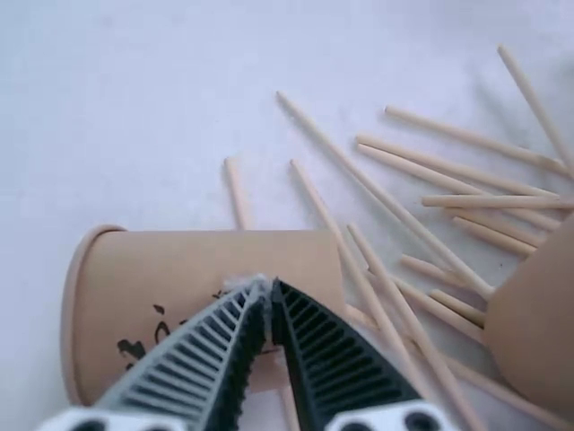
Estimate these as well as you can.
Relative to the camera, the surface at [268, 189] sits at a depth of 190 mm.
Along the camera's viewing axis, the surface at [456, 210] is 173 mm out.
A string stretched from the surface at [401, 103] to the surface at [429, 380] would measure 125 mm.
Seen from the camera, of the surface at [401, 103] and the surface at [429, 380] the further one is the surface at [401, 103].
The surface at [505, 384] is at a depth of 144 mm.
